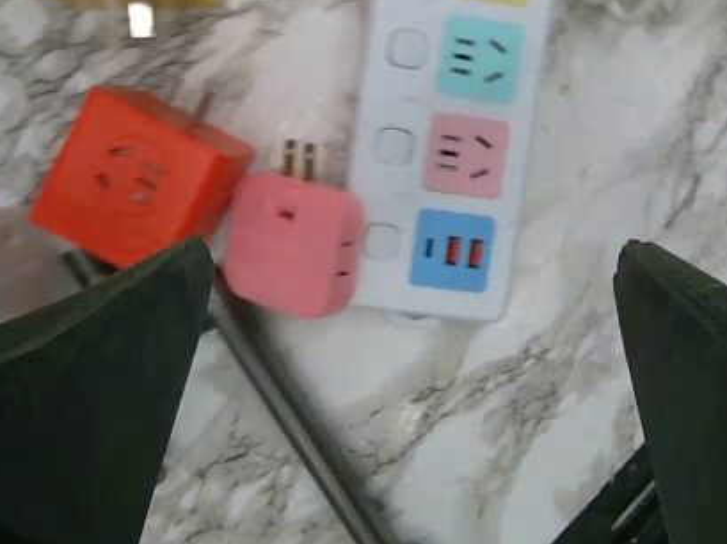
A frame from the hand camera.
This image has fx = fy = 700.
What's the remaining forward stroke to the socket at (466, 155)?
Roughly 4.7 in ahead of the tips.
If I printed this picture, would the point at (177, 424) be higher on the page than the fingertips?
No.
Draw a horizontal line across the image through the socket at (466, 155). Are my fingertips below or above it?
In the image, the fingertips are below the socket at (466, 155).
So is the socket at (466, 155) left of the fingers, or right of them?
Confirmed: right.
